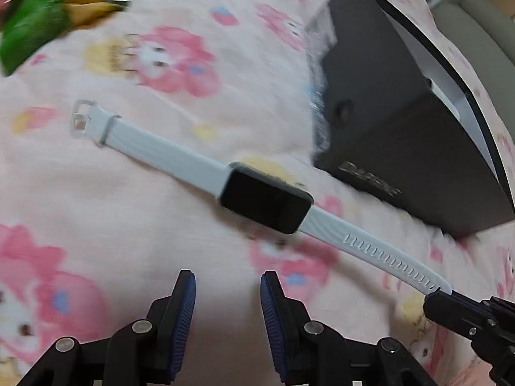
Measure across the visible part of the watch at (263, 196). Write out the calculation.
True span ≈ 2.3 cm
Endpoints: (253, 220), (272, 176)
Span in pixels = √((272 − 253)² + (220 − 176)²) = 48 px
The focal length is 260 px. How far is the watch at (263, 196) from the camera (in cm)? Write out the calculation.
Distance = focal length × true span / span in pixels = 260 × 2.3 / 48 = 12.5 cm
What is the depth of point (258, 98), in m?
0.17
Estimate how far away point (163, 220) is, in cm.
12.5
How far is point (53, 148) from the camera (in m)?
0.11
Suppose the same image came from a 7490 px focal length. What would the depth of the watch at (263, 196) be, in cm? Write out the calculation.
Distance = focal length × true span / span in pixels = 7490 × 2.3 / 48 = 358.9 cm
